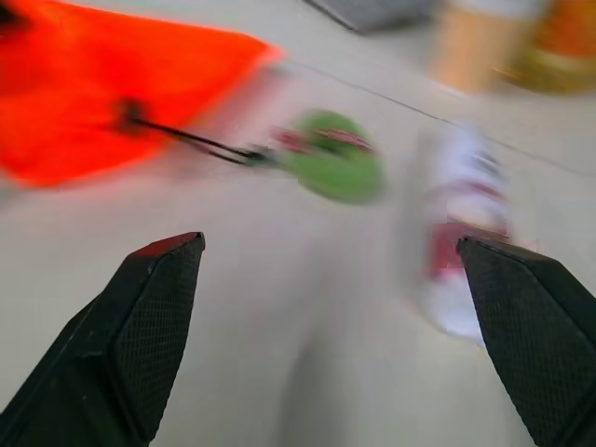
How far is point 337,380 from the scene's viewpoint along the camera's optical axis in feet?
0.462

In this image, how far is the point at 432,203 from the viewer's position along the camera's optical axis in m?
0.206

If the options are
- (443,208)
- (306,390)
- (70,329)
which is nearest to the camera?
(70,329)

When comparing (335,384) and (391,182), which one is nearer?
(335,384)

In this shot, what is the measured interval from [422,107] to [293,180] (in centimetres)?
14.0

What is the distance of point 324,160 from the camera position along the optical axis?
0.229 m

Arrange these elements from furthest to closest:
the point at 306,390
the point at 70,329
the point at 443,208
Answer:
the point at 443,208
the point at 306,390
the point at 70,329

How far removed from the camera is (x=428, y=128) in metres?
0.268

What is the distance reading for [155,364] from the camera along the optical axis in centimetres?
6.8

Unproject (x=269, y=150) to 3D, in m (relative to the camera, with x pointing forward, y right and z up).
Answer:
(0.235, -0.015, 0.046)

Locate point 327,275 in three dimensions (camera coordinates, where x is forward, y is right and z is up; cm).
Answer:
(17.4, 1.6, -2.5)

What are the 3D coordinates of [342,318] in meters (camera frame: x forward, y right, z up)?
(0.159, 0.021, -0.041)

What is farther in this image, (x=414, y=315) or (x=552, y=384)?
(x=414, y=315)

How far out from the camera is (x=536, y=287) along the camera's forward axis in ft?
0.227

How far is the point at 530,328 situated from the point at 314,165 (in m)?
0.169

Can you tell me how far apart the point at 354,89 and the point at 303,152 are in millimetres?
106

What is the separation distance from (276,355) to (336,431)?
0.034 meters

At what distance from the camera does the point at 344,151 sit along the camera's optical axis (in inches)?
9.22

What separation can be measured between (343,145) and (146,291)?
19.1cm

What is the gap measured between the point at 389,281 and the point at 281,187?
0.082 meters

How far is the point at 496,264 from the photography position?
8.3 centimetres

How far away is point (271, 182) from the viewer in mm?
217
